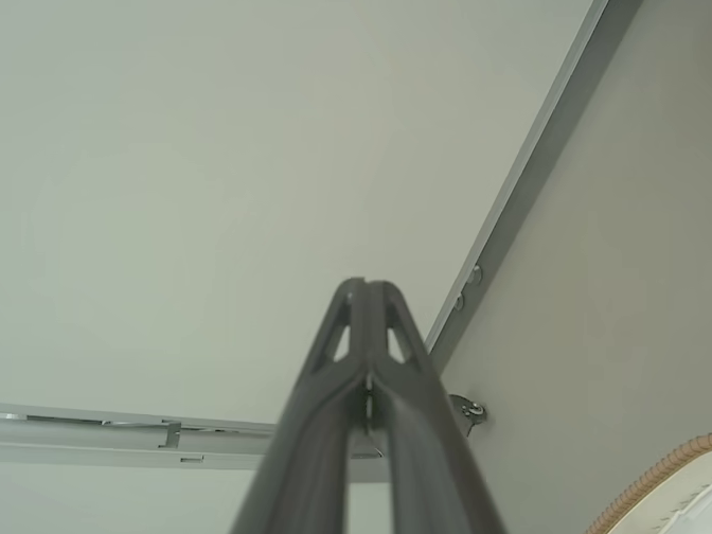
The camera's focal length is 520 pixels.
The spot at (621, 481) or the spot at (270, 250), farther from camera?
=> the spot at (270, 250)
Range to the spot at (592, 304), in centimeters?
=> around 68.9 centimeters
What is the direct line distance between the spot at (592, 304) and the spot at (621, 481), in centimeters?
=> around 22.5 centimeters
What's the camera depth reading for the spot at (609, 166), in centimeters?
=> around 70.0 centimeters
